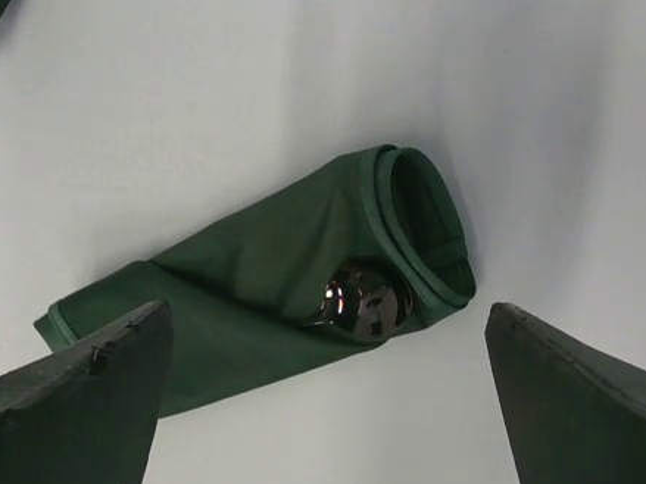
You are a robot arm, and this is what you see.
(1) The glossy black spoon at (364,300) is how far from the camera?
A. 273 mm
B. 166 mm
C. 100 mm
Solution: A.
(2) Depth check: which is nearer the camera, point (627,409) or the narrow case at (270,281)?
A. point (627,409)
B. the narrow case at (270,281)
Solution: A.
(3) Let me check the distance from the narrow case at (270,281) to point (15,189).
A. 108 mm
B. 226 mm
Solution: B.
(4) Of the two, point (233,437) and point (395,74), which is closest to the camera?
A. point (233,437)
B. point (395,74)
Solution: B.
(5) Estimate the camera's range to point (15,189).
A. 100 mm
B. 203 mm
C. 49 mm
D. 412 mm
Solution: D.
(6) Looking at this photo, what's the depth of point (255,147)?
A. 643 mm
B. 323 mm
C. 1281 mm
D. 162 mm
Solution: B.
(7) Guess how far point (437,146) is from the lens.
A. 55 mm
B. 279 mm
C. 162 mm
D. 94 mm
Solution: B.
